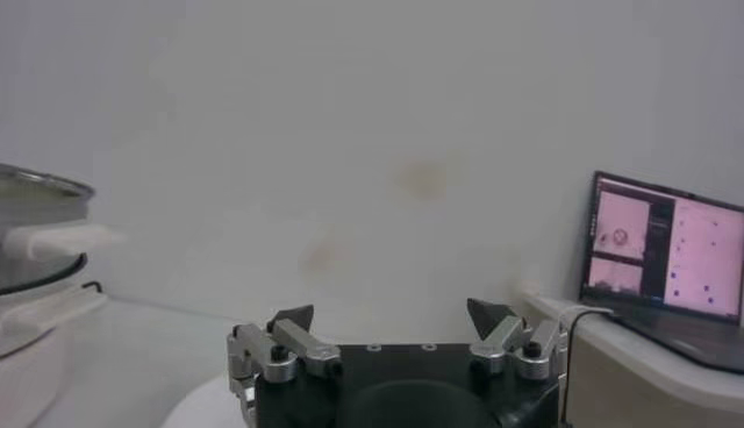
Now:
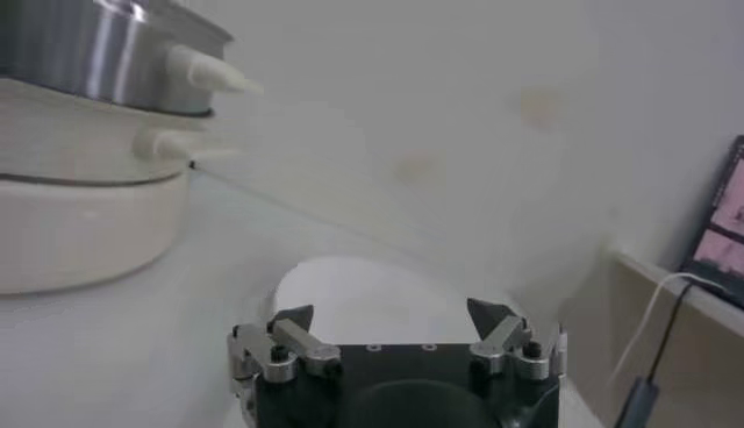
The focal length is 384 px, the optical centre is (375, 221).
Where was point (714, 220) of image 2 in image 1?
[595, 248]
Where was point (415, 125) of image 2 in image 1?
[313, 214]
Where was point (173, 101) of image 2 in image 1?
[25, 276]
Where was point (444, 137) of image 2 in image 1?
[342, 221]
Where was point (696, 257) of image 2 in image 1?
[591, 283]
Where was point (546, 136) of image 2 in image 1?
[434, 202]
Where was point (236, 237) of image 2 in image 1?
[138, 367]
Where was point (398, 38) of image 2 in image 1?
[281, 142]
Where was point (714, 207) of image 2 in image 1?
[593, 236]
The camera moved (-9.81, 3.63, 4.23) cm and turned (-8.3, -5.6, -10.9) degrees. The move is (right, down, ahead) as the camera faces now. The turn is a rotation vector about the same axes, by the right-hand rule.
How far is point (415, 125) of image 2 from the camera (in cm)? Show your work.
Match in image 1: (313, 214)
Lens distortion: small
Without the rotation = (313, 214) rotated by (8.3, 5.6, 10.9) degrees = (358, 150)
Parallax in x = 358 − 415 = -57 px
Pixels from centre = 358 − 375 = -17 px
Depth = (focal length × move right − pixels from centre × move ahead) ÷ parallax = (384 × (-9.81) − (-17) × 4.23) ÷ (-57) = (-3767.04 − (-71.91)) ÷ (-57) = -3695.13 ÷ (-57) = 64.8 cm
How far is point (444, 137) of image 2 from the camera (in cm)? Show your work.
Match in image 1: (342, 221)
Lens distortion: small
Without the rotation = (342, 221) rotated by (8.3, 5.6, 10.9) degrees = (385, 163)
Parallax in x = 385 − 444 = -59 px
Pixels from centre = 385 − 375 = 10 px
Depth = (focal length × move right − pixels from centre × move ahead) ÷ parallax = (384 × (-9.81) − 10 × 4.23) ÷ (-59) = (-3767.04 − 42.3) ÷ (-59) = -3809.34 ÷ (-59) = 64.6 cm
